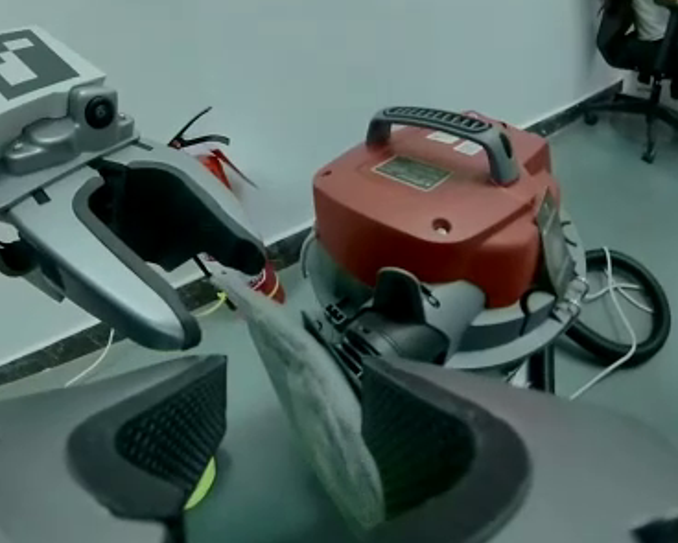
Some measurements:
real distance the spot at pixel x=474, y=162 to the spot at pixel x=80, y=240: 27.3 cm
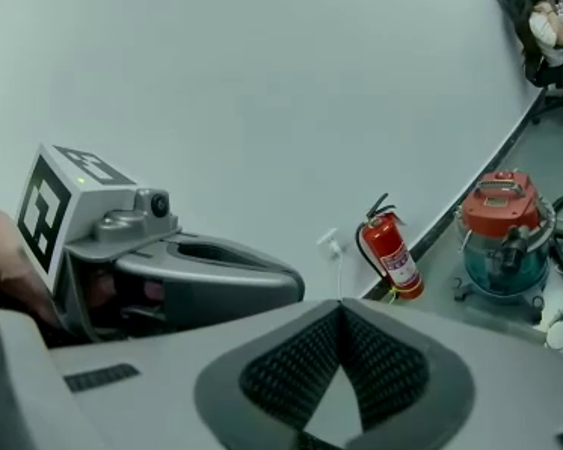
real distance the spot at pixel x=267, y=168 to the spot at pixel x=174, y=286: 62.0 cm
